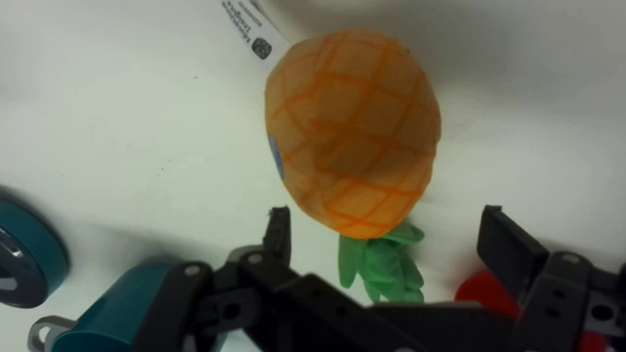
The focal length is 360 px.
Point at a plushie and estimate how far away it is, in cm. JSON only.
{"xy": [354, 132], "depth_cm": 14.2}
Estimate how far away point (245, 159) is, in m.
0.25
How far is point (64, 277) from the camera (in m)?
0.35
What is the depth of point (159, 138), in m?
0.26
